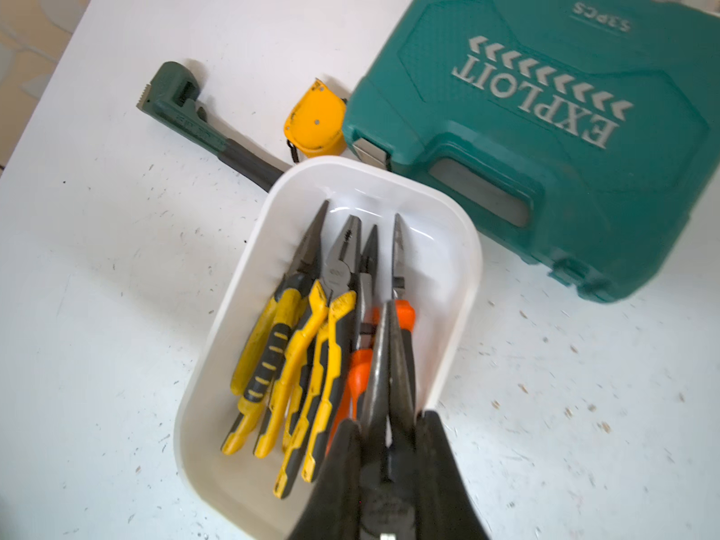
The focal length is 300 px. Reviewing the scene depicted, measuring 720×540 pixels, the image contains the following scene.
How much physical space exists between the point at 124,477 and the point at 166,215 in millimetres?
237

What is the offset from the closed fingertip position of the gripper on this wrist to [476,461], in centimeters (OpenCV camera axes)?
(8.4, 9.0, 13.6)

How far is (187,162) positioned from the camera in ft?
1.10

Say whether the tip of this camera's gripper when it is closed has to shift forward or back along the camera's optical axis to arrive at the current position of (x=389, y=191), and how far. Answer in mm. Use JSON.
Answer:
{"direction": "forward", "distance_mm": 126}

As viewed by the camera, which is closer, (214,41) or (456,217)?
(456,217)

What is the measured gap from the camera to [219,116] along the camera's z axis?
1.093 feet

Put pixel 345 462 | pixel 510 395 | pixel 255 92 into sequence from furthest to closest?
pixel 255 92 > pixel 510 395 > pixel 345 462

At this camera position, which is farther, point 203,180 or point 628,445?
point 203,180

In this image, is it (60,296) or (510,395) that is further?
(60,296)

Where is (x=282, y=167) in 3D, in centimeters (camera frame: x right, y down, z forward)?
(-7.5, -9.6, 30.6)

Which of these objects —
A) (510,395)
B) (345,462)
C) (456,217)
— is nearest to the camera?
(345,462)

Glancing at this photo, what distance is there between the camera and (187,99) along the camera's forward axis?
0.34 m

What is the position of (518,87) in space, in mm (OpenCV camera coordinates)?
(115, -122, 207)

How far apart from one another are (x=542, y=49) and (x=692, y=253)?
18.5 centimetres

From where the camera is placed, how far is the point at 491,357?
0.24m

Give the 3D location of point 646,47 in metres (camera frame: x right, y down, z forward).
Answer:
(0.196, -0.142, 0.189)

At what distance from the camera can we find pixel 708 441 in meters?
0.20

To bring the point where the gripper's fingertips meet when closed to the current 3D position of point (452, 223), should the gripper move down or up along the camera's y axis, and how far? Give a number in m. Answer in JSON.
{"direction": "up", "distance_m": 0.079}

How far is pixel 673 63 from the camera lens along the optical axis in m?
0.18

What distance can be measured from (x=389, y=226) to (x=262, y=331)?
13.3 cm

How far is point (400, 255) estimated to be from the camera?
0.25m

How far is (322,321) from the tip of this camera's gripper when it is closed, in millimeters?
143

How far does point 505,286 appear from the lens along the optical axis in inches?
9.52

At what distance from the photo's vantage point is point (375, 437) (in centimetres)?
8.2

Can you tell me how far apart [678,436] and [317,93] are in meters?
0.39

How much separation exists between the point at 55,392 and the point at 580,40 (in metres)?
0.56

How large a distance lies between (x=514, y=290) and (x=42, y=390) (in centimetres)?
47.3
